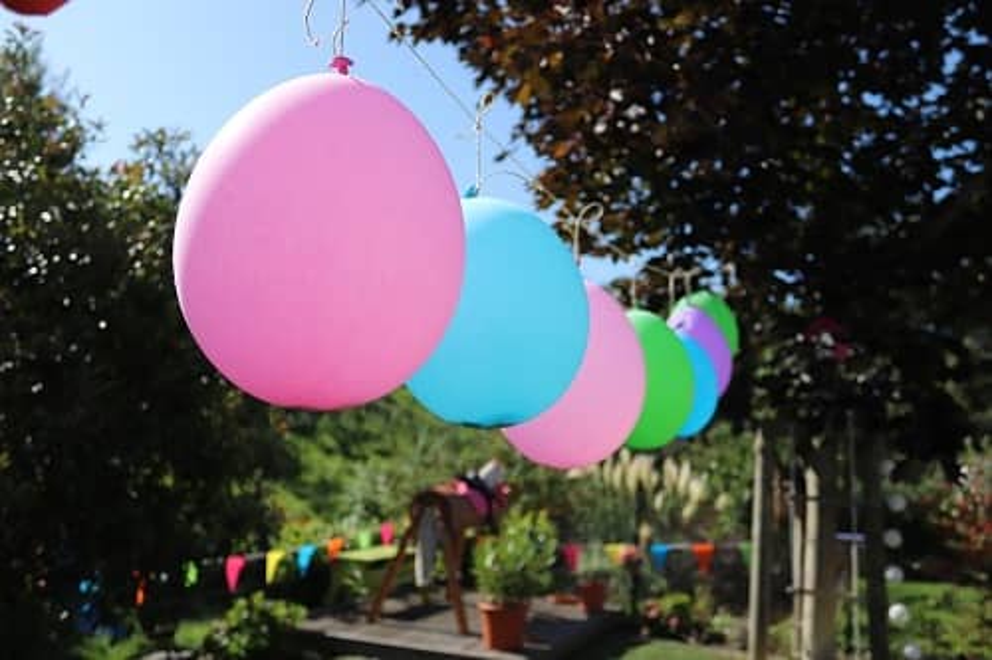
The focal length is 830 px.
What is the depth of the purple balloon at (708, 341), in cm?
326.8
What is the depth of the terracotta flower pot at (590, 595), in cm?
737.5
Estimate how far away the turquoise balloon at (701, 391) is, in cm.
310.0
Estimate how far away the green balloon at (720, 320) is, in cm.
359.9
